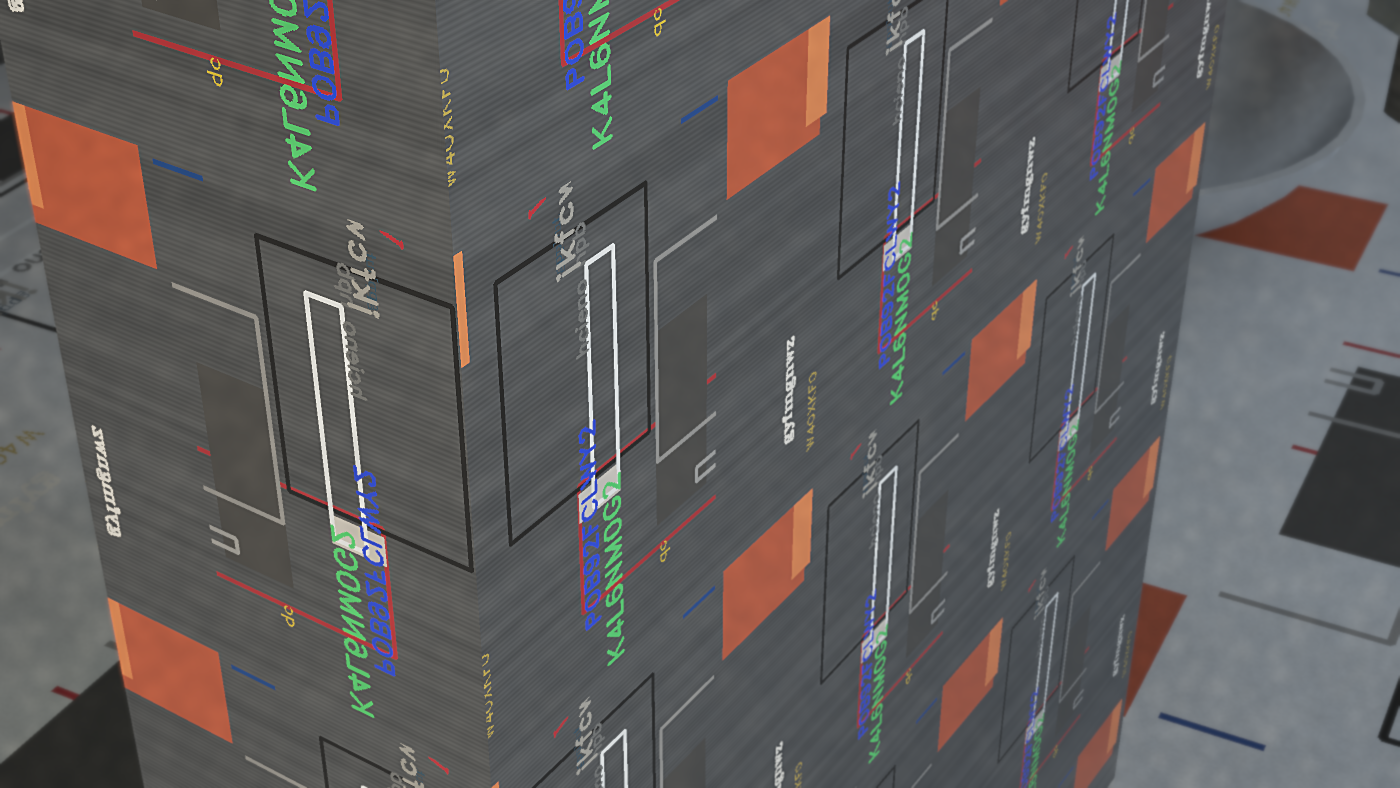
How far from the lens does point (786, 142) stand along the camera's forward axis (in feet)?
0.727

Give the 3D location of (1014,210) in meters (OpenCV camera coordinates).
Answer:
(0.042, -0.024, 0.281)

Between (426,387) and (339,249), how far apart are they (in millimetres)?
14

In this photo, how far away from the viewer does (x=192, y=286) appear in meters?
0.201

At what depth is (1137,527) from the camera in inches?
14.86

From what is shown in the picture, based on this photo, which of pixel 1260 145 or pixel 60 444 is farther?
pixel 1260 145

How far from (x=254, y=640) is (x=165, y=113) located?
0.061 m

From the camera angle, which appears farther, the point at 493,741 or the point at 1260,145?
the point at 1260,145

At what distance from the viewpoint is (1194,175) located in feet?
1.124

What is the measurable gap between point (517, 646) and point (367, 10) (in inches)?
2.64

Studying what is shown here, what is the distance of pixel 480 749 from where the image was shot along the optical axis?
209 mm

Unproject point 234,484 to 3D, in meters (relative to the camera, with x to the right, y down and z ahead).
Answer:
(-0.047, 0.009, 0.212)

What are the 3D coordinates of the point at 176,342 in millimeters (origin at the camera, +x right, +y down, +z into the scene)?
(-51, -5, 206)

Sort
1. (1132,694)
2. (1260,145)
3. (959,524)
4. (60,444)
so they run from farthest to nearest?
(1260,145)
(60,444)
(1132,694)
(959,524)

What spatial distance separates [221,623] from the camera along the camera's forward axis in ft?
0.739

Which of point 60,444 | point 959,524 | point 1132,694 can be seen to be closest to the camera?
point 959,524

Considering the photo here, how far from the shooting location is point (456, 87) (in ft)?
0.562

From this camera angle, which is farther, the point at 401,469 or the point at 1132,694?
the point at 1132,694

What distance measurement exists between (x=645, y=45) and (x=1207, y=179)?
46.2 centimetres

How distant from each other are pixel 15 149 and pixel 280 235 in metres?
0.498

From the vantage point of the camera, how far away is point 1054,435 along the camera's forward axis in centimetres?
32.4

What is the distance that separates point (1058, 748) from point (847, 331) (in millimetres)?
155

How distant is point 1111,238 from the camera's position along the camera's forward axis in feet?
1.042
